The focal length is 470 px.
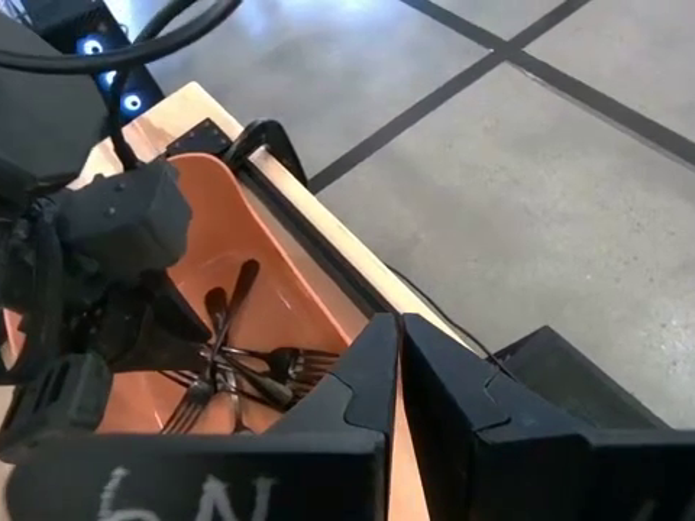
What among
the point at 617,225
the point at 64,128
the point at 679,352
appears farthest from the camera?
the point at 617,225

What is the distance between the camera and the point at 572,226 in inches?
52.17

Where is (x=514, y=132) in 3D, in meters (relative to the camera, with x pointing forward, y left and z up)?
(1.546, -0.556, 0.426)

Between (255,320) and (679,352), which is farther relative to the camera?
(679,352)

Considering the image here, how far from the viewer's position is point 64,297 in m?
0.235

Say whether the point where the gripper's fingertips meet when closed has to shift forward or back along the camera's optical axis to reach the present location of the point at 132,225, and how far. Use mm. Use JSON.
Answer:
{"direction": "forward", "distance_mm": 114}

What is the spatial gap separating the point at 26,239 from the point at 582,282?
4.194ft

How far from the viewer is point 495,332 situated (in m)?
1.224

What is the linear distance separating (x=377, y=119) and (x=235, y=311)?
143.1 centimetres

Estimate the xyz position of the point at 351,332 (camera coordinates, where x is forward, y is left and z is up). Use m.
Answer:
(0.386, -0.003, -0.058)

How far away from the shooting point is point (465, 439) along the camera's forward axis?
0.064 meters

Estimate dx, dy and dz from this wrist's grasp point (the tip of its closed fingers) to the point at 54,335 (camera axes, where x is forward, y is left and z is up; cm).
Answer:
(11.6, 15.2, -1.7)

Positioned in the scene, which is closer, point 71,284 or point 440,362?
point 440,362

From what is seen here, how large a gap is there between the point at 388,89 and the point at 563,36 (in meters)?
0.680

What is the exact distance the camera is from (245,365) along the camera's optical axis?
39.9 centimetres

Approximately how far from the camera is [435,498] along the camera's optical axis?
0.262ft

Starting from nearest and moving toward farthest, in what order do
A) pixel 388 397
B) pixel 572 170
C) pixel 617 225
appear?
pixel 388 397
pixel 617 225
pixel 572 170

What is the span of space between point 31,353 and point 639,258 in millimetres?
1374

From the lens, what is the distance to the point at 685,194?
50.92 inches

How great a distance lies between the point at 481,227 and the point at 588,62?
0.794m

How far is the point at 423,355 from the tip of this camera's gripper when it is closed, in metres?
0.026

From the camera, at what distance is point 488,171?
1.489 metres

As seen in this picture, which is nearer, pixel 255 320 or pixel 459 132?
pixel 255 320

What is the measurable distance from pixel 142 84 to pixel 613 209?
171.5 cm

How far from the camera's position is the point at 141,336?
0.882 ft

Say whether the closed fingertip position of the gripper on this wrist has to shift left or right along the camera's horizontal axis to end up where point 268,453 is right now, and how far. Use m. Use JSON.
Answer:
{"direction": "left", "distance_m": 0.019}

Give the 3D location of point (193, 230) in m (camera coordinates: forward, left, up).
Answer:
(0.426, 0.138, 0.027)
